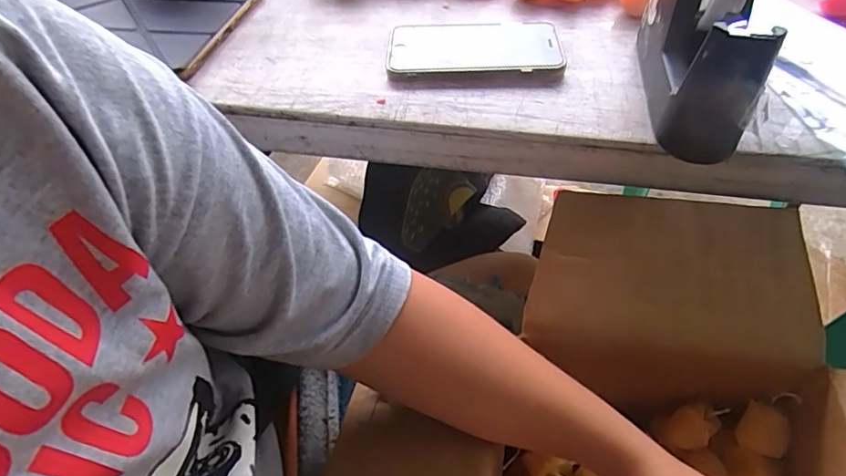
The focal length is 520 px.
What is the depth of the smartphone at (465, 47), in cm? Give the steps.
Edge pixels: (387, 51), (561, 47)
Physical span across the line of sight ≈ 16.0 cm
Span in the image = √((561 − 387)² + (51 − 47)²) = 174 px
Depth = focal length × physical span / span in the image = 520 × 16.0 / 174 = 47.8 cm
